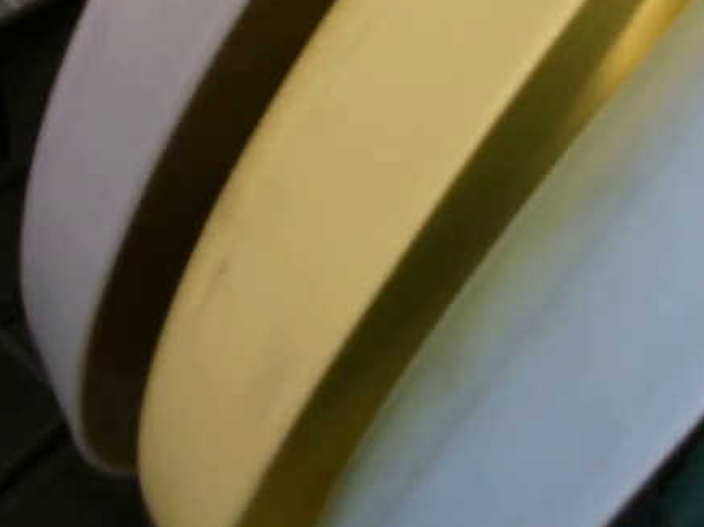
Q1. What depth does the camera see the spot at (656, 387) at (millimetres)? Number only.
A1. 73

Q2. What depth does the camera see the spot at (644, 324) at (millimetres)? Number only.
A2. 74

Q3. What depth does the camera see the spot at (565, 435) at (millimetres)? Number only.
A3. 77

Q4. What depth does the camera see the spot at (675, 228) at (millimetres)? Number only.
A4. 73

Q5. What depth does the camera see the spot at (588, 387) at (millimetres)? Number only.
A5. 76

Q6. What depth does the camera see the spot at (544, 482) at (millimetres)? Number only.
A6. 78

